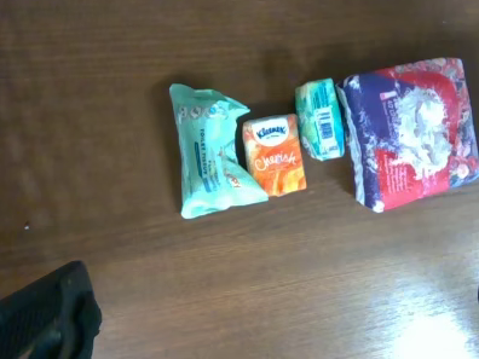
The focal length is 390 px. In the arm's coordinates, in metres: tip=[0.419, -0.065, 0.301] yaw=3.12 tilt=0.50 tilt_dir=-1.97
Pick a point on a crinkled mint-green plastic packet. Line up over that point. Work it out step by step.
Crinkled mint-green plastic packet: pixel (219, 187)
Spot straight below the gripper: (229, 180)
Offset right in the image ≈ -0.009 m
Offset up in the image ≈ -0.007 m
Image right, in the arm's axes = (cos(yaw), sin(yaw)) = (cos(3.12), sin(3.12)) = (-1.000, 0.022)
Image up, in the arm's axes = (-sin(yaw), cos(yaw)) = (-0.022, -1.000)
Move = offset right · image right + offset up · image up = -0.009 · (-1.000, 0.022) + (-0.007) · (-0.022, -1.000) = (0.009, 0.007) m
Goal = tip + move = (0.419, -0.065) + (0.009, 0.007) = (0.428, -0.058) m
Length of the move = √(0.009² + 0.007²) = 0.011 m
Lined up before the move (within 0.02 m)? 0.011 < 0.02, so yes
